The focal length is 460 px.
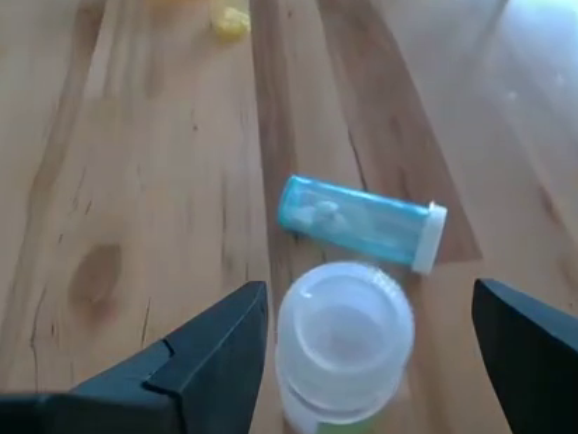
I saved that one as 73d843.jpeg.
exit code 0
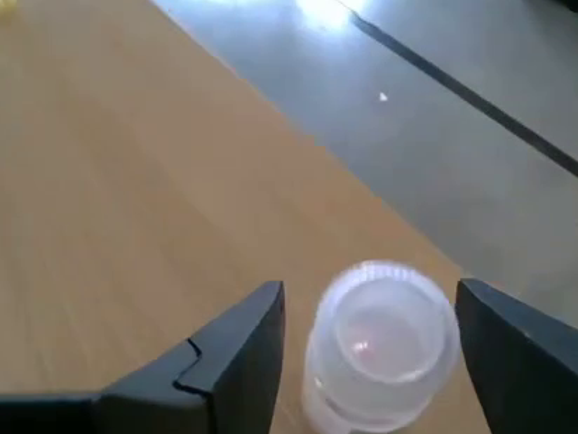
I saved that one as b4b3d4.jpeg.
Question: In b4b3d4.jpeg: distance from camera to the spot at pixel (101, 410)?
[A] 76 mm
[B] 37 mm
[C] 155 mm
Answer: B

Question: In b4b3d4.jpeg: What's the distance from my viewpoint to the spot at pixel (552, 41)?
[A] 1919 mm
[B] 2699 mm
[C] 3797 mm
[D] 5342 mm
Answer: A

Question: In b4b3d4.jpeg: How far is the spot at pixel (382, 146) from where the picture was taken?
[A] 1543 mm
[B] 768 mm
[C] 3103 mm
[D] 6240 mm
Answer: A

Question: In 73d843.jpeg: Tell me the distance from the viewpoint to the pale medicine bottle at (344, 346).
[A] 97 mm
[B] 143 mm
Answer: A

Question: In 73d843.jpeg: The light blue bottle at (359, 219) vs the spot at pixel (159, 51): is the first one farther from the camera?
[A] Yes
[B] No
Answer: B

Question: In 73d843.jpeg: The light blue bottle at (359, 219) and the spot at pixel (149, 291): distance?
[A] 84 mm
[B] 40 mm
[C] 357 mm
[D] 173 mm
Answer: A

